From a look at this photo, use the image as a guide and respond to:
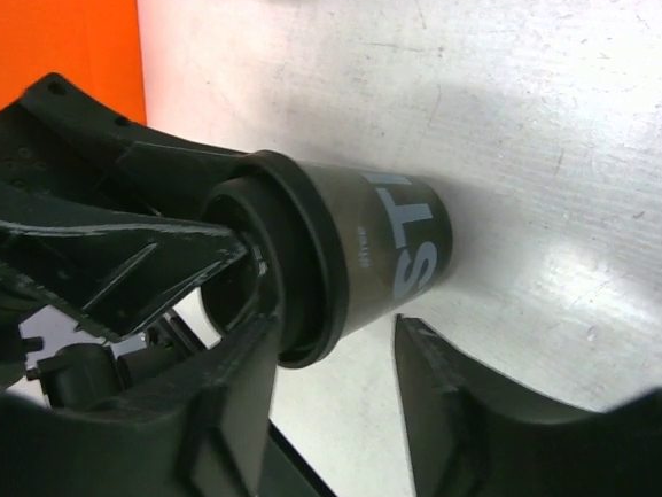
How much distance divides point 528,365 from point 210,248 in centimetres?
15.1

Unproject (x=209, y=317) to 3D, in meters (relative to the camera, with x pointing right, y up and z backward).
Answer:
(-0.053, -0.030, -0.198)

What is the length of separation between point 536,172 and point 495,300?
6.3 centimetres

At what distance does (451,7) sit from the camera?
20.9cm

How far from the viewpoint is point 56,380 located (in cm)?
44.5

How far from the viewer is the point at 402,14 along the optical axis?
0.230 m

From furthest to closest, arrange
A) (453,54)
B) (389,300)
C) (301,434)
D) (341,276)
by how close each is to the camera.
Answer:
(301,434) > (453,54) > (389,300) > (341,276)

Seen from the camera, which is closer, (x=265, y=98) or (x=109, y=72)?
(x=265, y=98)

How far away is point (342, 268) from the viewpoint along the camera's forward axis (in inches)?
6.14

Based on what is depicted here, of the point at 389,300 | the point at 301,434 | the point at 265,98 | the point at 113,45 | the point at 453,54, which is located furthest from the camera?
the point at 113,45

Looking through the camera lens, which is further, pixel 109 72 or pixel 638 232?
pixel 109 72

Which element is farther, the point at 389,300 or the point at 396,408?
the point at 396,408

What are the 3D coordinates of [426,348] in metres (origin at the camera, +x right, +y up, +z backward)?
(0.023, -0.024, -0.107)

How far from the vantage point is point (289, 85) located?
310 mm

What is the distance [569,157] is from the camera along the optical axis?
18.0 centimetres

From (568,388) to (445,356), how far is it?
0.415ft

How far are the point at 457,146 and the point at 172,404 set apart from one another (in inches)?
7.29

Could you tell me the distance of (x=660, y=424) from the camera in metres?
0.033

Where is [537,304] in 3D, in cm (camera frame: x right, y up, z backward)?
(9.2, -2.5, -19.9)

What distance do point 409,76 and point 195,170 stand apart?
11.8 centimetres

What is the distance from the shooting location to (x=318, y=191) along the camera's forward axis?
0.159 meters

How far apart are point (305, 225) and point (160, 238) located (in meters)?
0.063

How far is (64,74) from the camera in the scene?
45.7cm
